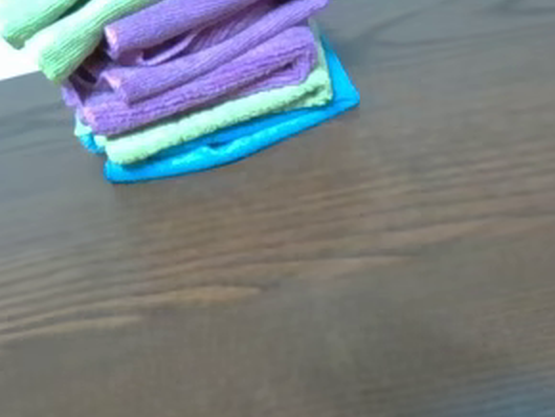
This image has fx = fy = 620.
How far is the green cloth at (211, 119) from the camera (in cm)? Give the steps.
True span: about 14.6 cm
Edges: (113, 162), (327, 69)
Span in the image = sqrt((327 - 113)^2 + (162 - 69)^2) = 233 px
Depth = focal length * true span / span in the image = 620 * 14.6 / 233 = 38.8 cm
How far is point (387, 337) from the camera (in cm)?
28.3
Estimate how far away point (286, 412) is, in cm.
26.5
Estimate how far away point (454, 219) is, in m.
0.328
